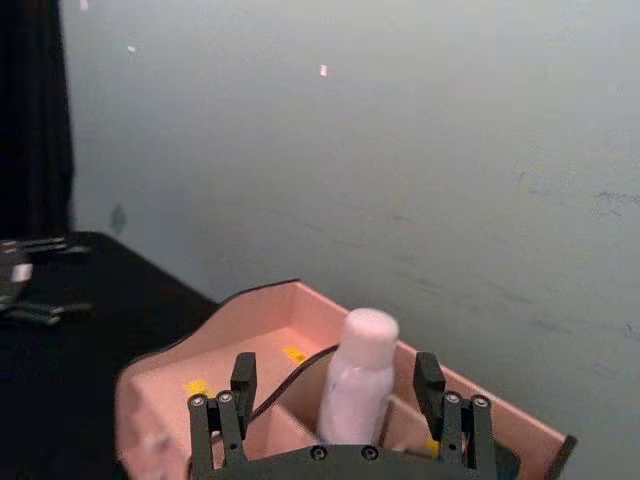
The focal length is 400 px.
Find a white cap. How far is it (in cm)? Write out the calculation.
Pixel: (367, 345)
Edges: (363, 367), (375, 310)
Size in pixels = √((375 − 363)² + (367 − 310)²) = 58 px
True size ≈ 3.7 cm
Depth = focal length × true size ÷ size in pixels = 400 × 3.7 ÷ 58 = 25.5 cm
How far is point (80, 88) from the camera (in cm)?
82.6
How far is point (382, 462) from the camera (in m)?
0.101
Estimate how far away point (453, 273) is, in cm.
39.2
